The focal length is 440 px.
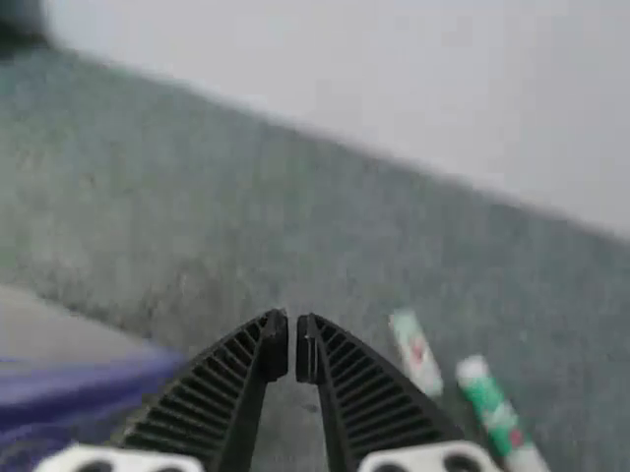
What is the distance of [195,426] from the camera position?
8.2 cm

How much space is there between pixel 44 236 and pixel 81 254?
3.3 centimetres

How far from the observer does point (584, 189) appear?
0.42 m

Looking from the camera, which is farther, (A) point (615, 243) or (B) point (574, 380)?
(A) point (615, 243)

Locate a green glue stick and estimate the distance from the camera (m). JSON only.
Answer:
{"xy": [492, 413], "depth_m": 0.278}

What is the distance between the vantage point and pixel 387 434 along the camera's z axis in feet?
0.27

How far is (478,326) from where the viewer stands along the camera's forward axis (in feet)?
1.11

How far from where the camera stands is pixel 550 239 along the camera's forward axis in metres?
0.42

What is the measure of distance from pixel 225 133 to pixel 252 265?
0.565 feet

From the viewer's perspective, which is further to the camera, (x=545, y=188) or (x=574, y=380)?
(x=545, y=188)

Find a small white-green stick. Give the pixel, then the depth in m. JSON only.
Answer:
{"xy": [413, 352], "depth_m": 0.299}

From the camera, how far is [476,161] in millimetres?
441

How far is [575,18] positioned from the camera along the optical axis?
0.33 m

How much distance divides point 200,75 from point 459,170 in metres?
0.29

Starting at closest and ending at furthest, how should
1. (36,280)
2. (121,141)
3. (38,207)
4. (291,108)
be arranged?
(36,280), (38,207), (121,141), (291,108)

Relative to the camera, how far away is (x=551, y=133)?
0.40 m

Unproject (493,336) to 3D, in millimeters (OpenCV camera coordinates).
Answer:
(127, 75, 335)

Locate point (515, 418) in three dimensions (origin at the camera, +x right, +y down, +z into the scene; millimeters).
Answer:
(127, 121, 296)

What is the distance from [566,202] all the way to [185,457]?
0.45 m
